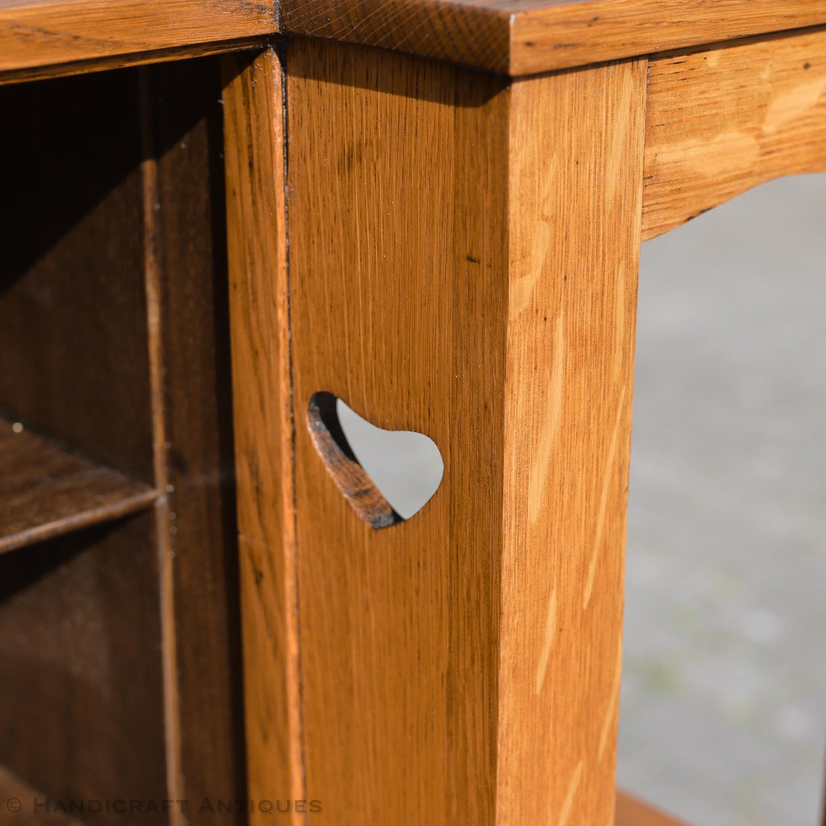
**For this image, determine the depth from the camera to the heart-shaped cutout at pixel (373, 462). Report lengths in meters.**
approximately 0.579 m

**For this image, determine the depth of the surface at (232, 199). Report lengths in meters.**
approximately 0.245 m

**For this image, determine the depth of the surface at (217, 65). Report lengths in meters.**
approximately 0.243 m

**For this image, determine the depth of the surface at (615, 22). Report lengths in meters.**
approximately 0.224 m

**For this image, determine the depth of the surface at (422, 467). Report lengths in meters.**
approximately 0.575 m

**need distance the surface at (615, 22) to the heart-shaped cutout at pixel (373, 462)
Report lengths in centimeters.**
approximately 36.3 cm

